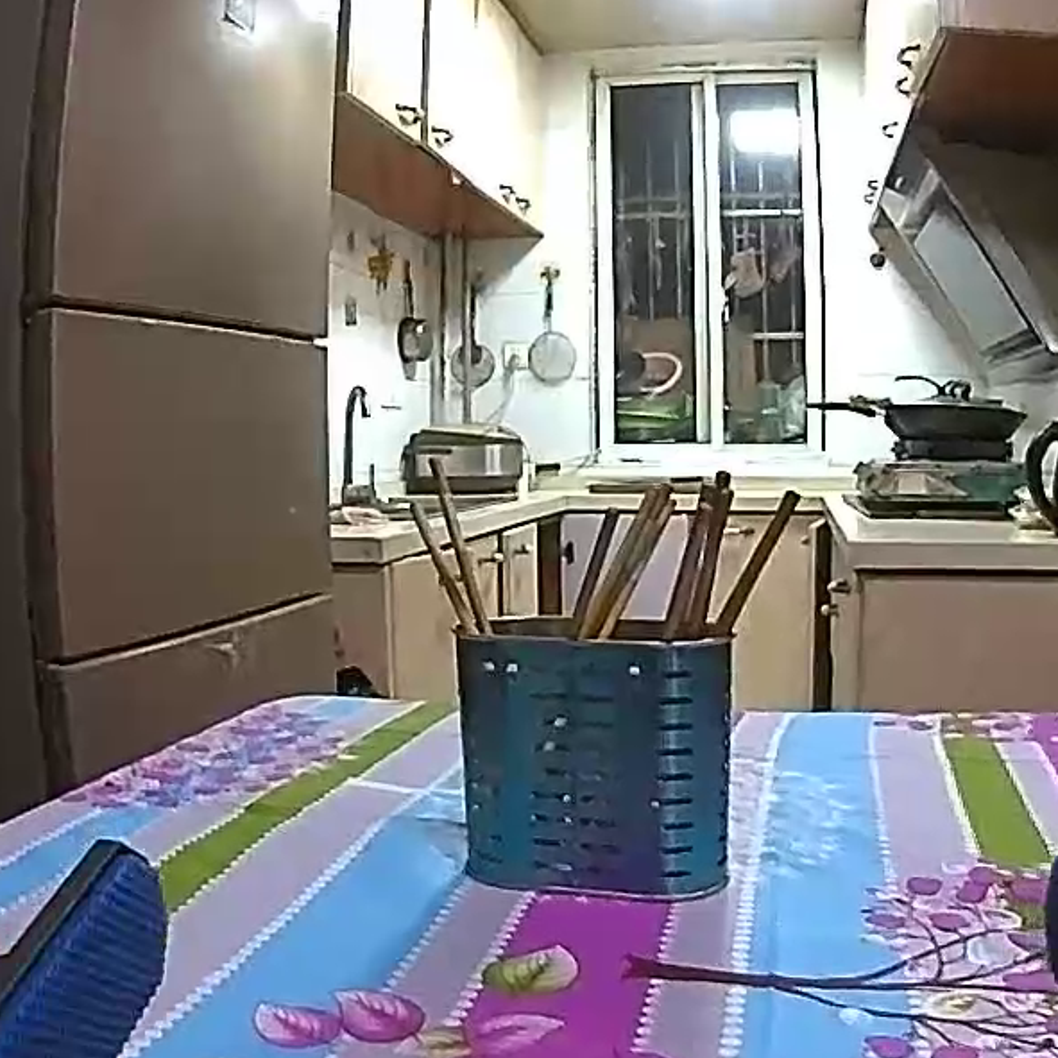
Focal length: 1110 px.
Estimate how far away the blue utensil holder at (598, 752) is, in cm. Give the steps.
Physical size ≈ 14.0 cm
Edge pixels: (464, 756), (728, 763)
Apparent size = sqrt((728 - 464)^2 + (763 - 756)^2) = 264 px
Distance from the camera = focal length * physical size / apparent size = 1110 * 14.0 / 264 = 58.9 cm
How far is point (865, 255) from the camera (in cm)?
358.0
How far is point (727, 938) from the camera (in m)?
0.51
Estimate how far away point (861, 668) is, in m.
1.78
